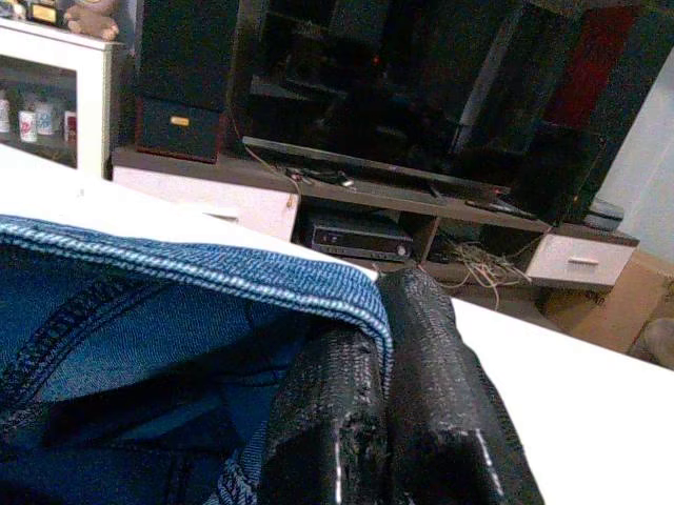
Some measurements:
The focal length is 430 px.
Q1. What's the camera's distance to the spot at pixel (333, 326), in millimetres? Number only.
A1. 69

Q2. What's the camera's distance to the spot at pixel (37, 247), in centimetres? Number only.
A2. 7.0

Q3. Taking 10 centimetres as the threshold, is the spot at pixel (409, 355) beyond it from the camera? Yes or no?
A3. no

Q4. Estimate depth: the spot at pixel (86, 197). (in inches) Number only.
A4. 26.1

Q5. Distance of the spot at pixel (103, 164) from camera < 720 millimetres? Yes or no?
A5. no

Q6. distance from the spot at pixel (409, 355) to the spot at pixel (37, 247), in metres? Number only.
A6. 0.063

